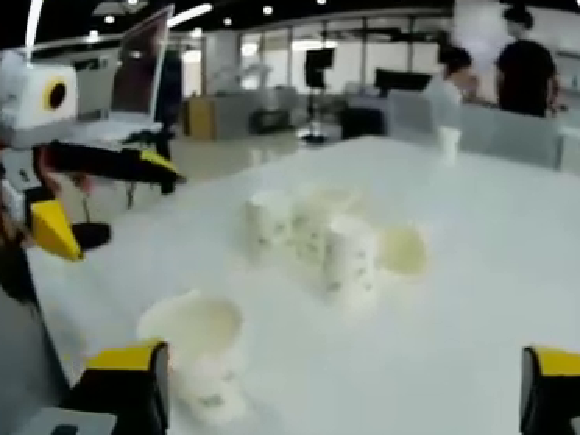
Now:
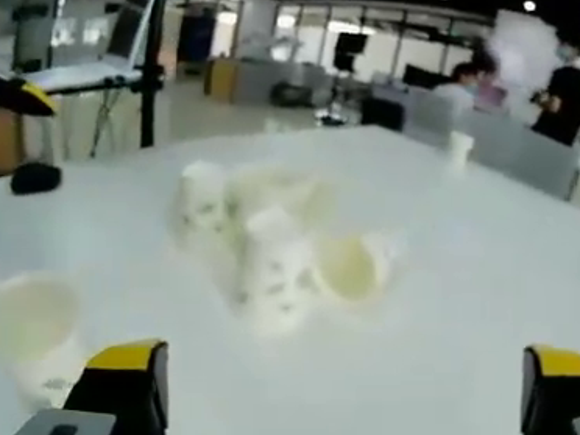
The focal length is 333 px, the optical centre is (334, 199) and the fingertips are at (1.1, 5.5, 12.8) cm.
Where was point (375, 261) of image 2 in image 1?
[422, 240]
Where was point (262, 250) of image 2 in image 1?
[347, 244]
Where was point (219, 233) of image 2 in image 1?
[290, 246]
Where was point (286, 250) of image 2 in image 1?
[366, 240]
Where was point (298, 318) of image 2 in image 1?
[376, 296]
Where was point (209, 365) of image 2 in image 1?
[322, 344]
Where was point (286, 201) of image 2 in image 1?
[340, 209]
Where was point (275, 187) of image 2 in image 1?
[329, 200]
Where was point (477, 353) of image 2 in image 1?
[516, 303]
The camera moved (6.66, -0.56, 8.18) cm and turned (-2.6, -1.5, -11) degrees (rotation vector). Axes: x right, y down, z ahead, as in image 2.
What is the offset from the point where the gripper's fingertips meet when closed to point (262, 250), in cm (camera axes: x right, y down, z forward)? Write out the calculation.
Match in image 1: (347, 244)
Lens distortion: small
With the camera's turn undone = (347, 244) rotated by (2.6, 1.5, 11) degrees = (348, 231)
Shift in x = 348 - 262 = 86 px
Pixels from centre = 348 - 334 = 14 px
Depth = (focal length · move right - pixels from centre · move ahead) / shift = (333 · 6.66 - 14 · 8.18) / 86 = (2217.78 - 114.52) / 86 = 2103.26 / 86 = 24.5 cm
Right of the camera = (x - centre x) · depth / focal length = (262 - 334) · 24.5 / 333 = -5.3 cm
Down from the camera = (y - centre y) · depth / focal length = (250 - 199) · 24.5 / 333 = 3.8 cm
From the fingertips = (right, down, depth) - fingertips = (-5.3, 3.8, 24.5) - (1.1, 5.5, 12.8) = (-6.4, -1.7, 11.7) cm
Would closing now pinch that exact spot? no
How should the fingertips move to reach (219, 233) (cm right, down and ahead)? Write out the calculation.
Match in image 1: (290, 246)
Lens distortion: too large to triangulate
Depth by eye ≈ 32.8 cm
Right of the camera ≈ -11.9 cm
Down from the camera ≈ 3.4 cm
From the fingertips = (right, down, depth) - fingertips = (-11.9, 3.4, 32.8) - (1.1, 5.5, 12.8) = (-13.0, -2.1, 20.0) cm
Would closing now pinch that exact spot? no
